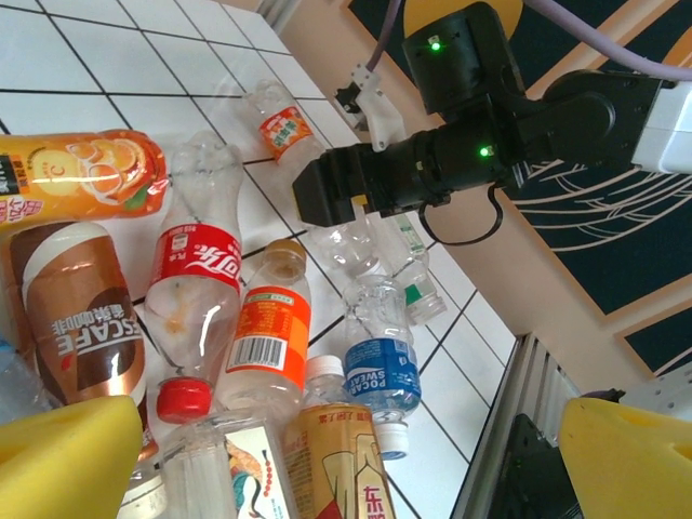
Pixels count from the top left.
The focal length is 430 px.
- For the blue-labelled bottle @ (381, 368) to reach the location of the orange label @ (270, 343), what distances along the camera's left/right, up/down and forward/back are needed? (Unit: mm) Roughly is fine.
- 79mm to the left, then 33mm up, then 64mm back
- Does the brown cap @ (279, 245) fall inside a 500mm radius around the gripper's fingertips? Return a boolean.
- True
